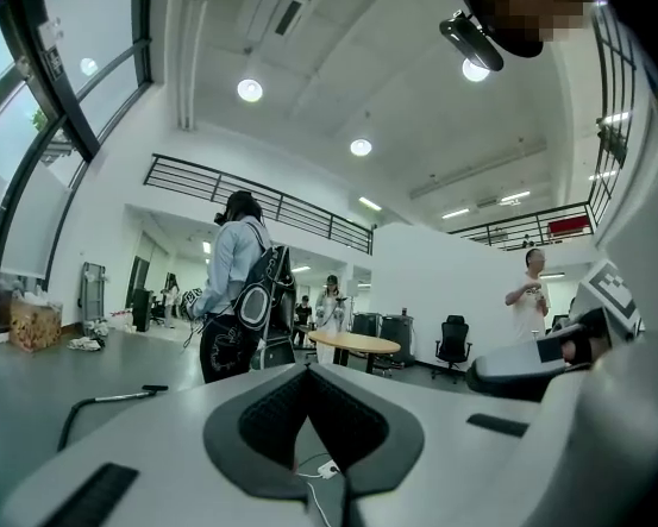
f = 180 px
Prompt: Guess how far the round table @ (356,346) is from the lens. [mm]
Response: I'd say 1450 mm.

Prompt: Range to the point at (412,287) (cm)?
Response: Estimated at 398.0 cm.

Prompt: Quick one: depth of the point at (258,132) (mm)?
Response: About 3669 mm from the camera.

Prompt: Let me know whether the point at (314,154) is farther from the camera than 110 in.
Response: yes

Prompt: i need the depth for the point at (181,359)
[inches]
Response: It's roughly 73.0 in from the lens.

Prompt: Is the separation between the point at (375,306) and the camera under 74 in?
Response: no

